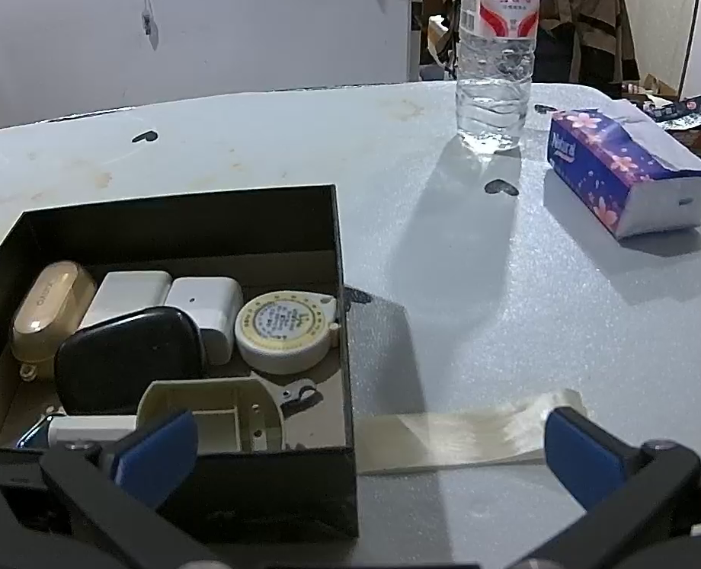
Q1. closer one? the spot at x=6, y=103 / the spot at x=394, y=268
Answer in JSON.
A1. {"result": "spot at x=394, y=268"}

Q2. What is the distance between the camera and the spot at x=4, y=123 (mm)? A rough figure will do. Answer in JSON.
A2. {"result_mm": 1186}

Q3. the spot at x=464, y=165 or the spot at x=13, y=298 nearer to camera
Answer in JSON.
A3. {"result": "spot at x=13, y=298"}

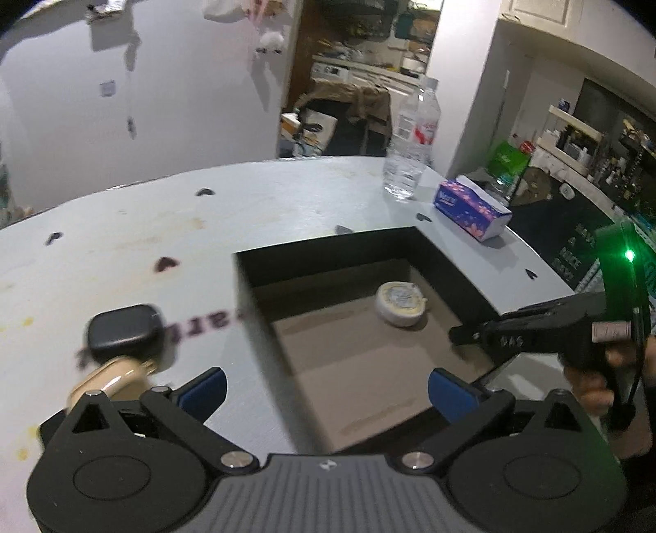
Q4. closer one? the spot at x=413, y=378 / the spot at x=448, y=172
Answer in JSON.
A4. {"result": "spot at x=413, y=378"}

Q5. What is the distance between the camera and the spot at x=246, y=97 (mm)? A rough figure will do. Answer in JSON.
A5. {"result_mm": 927}

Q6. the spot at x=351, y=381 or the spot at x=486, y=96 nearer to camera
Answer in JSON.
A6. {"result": "spot at x=351, y=381"}

